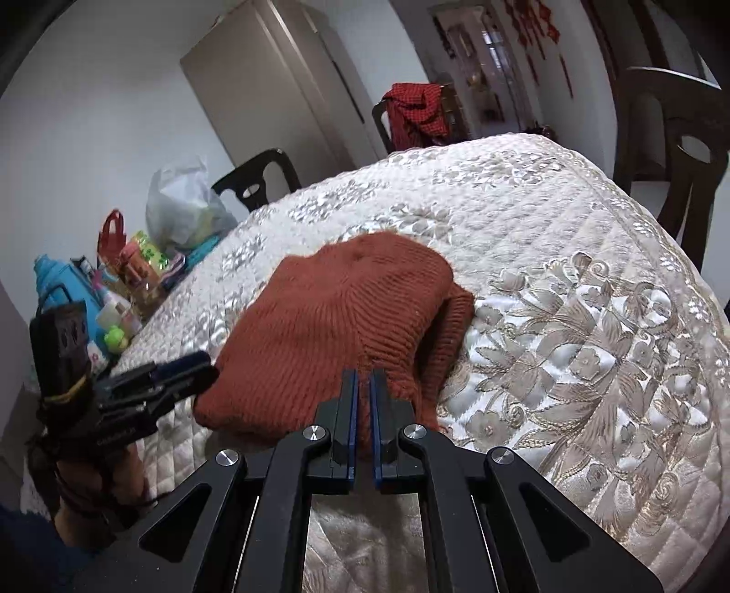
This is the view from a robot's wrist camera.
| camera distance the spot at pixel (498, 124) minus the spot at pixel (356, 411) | 119.0 inches. |
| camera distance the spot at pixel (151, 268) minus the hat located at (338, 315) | 23.0 inches. |
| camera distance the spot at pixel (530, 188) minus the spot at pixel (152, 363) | 3.2 inches. |
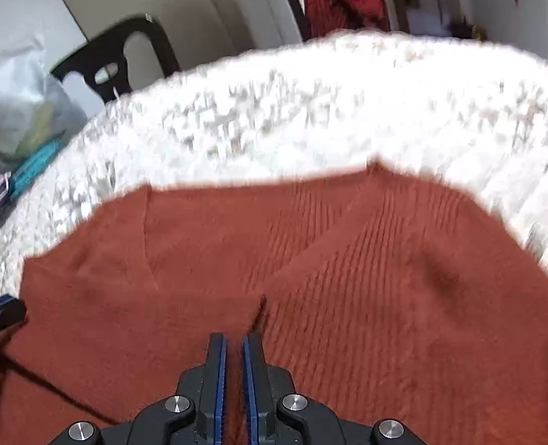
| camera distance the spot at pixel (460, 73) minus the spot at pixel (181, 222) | 3.1 inches. |
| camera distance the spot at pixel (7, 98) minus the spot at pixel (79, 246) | 10.9 inches. |
